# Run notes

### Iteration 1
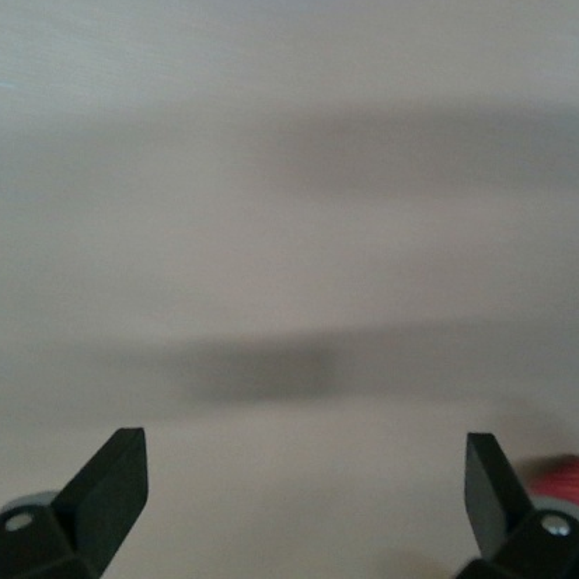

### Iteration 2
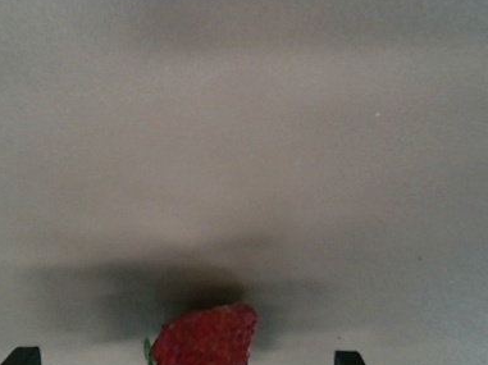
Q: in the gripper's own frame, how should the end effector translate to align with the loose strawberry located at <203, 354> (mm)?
right: 4mm and up: 9mm
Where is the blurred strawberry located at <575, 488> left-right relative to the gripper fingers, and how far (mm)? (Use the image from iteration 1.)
right: 103mm
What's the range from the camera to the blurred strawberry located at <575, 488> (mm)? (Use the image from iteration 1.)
217mm
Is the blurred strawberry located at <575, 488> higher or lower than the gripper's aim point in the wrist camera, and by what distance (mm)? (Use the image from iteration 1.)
down: 45mm
